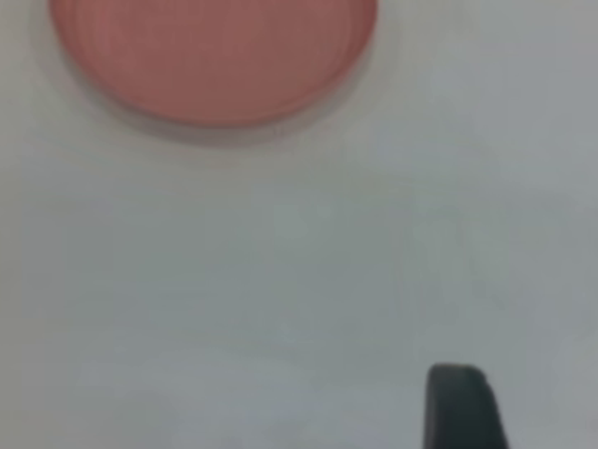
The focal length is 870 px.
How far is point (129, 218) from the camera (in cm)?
48.5
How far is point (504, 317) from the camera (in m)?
0.47
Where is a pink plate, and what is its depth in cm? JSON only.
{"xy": [215, 2], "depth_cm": 56.6}
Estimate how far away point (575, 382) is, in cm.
45.5
